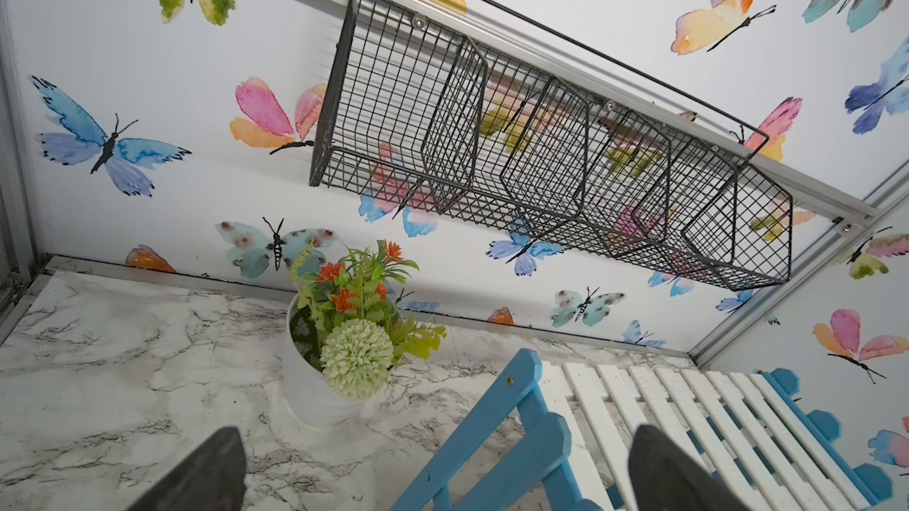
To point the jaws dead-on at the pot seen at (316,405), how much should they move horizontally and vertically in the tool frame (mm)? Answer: You'd move 116 mm to the left and 257 mm down.
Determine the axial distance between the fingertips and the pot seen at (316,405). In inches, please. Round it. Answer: Something like 9 in.
